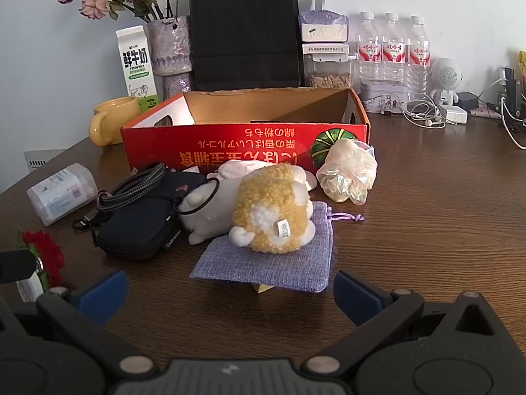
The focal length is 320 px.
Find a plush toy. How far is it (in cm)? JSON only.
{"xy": [274, 209], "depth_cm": 21.1}
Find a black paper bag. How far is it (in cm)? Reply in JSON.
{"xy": [246, 43], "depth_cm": 66.1}
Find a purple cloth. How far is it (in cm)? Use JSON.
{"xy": [305, 268], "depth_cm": 21.0}
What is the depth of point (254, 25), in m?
0.636
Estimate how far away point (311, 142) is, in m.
0.359
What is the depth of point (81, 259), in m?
0.288
